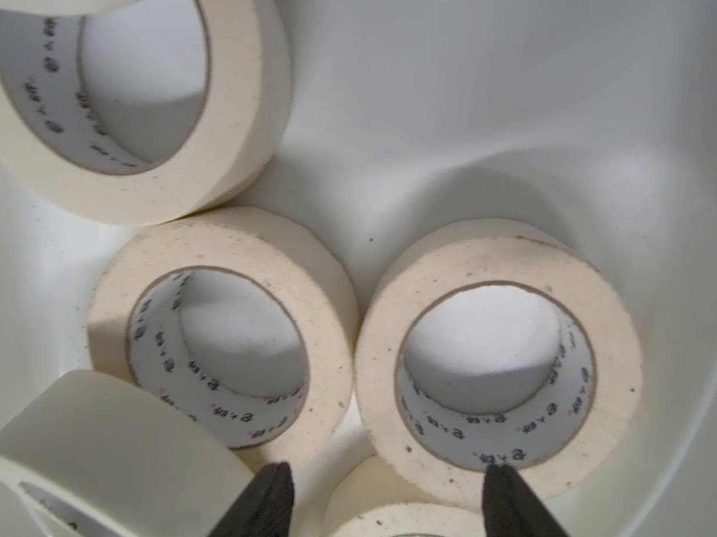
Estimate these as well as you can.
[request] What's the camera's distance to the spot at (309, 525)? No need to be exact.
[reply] approximately 233mm
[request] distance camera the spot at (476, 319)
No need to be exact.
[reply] approximately 189mm
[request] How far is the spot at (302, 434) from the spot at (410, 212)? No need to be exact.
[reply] approximately 107mm
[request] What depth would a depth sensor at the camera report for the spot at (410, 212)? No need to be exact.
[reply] approximately 180mm
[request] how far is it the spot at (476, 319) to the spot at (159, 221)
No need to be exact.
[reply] approximately 146mm
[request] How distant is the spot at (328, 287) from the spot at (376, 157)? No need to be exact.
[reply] approximately 59mm
